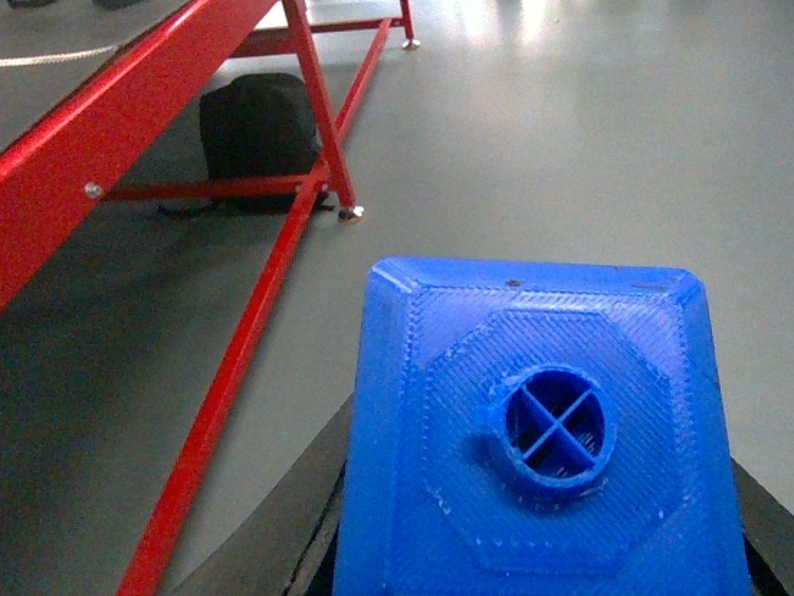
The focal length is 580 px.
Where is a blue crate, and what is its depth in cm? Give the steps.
Location: (538, 452)
Endpoints: (353, 427), (724, 427)
Apparent span = 724 - 353 = 371 px
Physical span: about 4.3 cm
Depth = focal length * physical span / apparent span = 580 * 4.3 / 371 = 6.7 cm
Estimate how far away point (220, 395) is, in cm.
117.4
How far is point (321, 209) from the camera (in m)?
1.904
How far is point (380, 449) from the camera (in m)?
0.063
